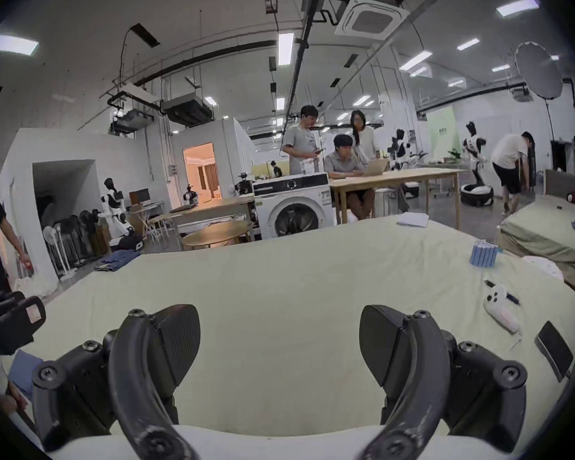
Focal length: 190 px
Length of the straight line joining the spot at pixel (x=274, y=211) and the spot at pixel (x=195, y=128)? Report lengths in feet. Leave out the unit.
19.3

The spot at pixel (x=195, y=128) or the spot at pixel (x=215, y=309), which one's closer?
spot at pixel (x=215, y=309)

I want to know how far the spot at pixel (x=274, y=211) is from the camera. Report lengths in feet. Leave out the unit.
4.7

i need the depth for the spot at pixel (x=157, y=182)
Report lengths in feet. Leave out the unit.
16.5

How far does the camera sit from the spot at pixel (x=196, y=297)? Report lengths in feet. Leave out the unit.
1.7

Is it the spot at pixel (x=148, y=256) or the spot at pixel (x=316, y=91) that's farther from the camera?
spot at pixel (x=316, y=91)

What's the spatial distance between the spot at pixel (x=196, y=297) and the spot at pixel (x=215, y=309)? Report lengths in feet. Leave out the unit.
0.4

